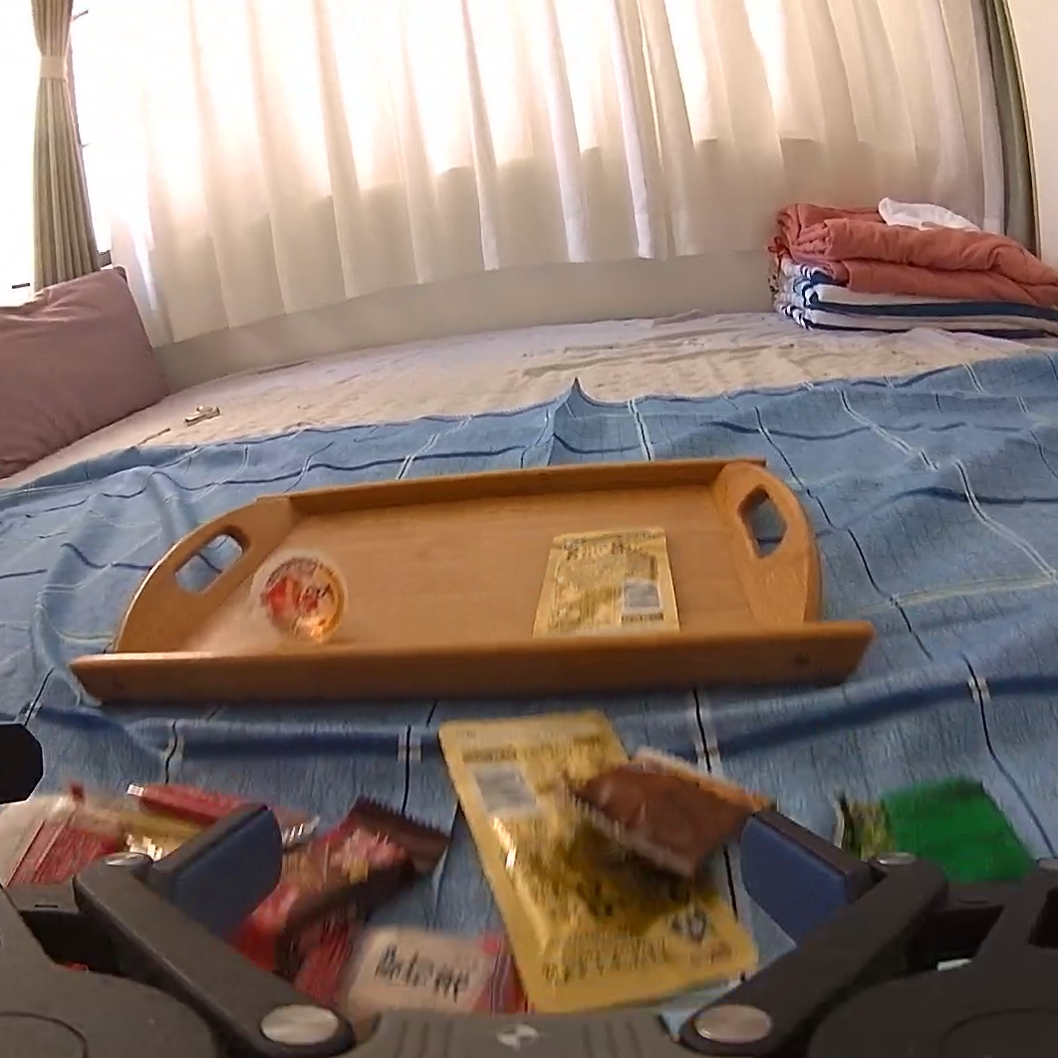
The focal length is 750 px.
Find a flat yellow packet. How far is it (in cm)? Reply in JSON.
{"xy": [610, 584], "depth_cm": 36.2}
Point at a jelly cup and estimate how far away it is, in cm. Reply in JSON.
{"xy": [303, 599], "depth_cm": 35.1}
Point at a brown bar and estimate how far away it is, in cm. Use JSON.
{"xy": [655, 801], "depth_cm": 21.2}
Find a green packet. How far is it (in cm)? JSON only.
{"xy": [943, 821], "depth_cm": 18.8}
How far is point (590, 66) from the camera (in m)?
1.250
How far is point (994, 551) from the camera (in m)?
0.354
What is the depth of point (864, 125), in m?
1.263
